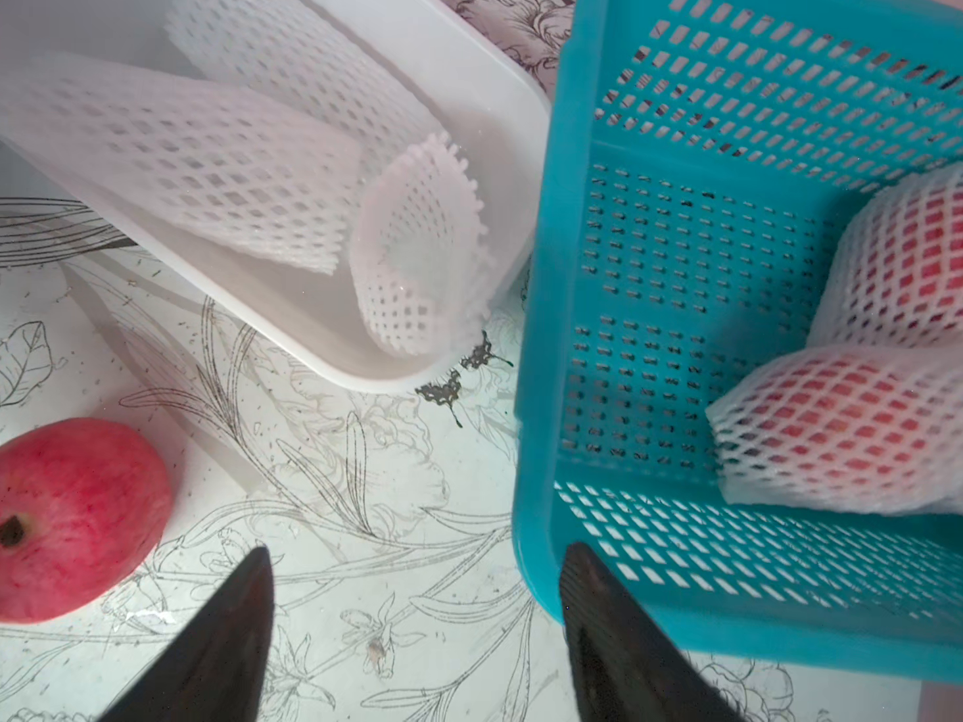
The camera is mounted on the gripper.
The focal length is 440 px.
* **the red apple at (54, 517) distance along gripper axis:** 5 centimetres.
* **the teal basket at (764, 85) forward distance from tips along the tool axis:** 20 centimetres.
* **the teal basket at (764, 85) in-plane fingertip correction:** 18 centimetres right; 9 centimetres up.
* **lateral correction for the red apple at (54, 517):** Left.
